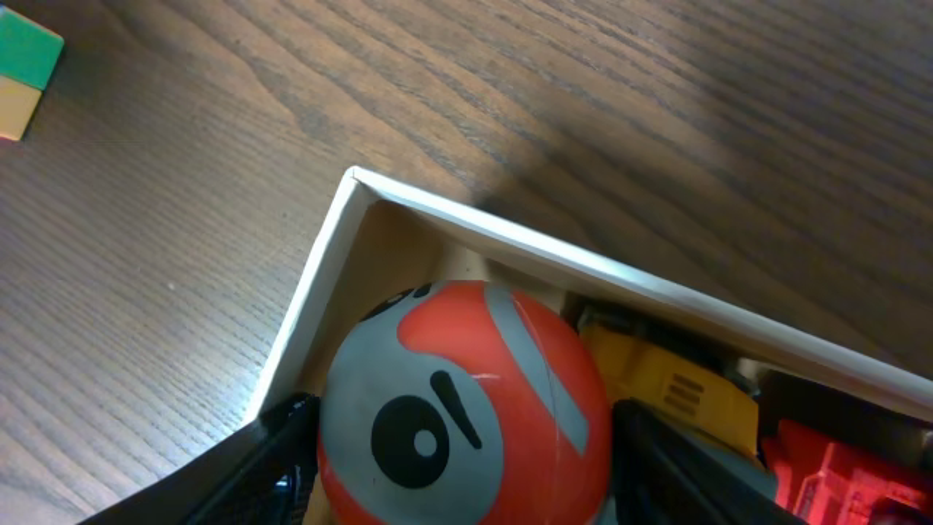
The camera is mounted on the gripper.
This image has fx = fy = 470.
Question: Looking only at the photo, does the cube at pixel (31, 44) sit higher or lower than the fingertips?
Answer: higher

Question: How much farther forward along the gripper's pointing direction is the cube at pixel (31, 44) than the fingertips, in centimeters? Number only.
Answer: 13.9

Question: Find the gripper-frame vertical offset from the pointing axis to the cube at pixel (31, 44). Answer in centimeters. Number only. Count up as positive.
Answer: 7.2

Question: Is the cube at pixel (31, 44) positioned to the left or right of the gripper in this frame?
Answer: left

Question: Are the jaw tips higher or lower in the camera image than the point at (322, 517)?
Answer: higher

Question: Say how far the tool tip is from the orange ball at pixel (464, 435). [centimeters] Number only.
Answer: 1.8

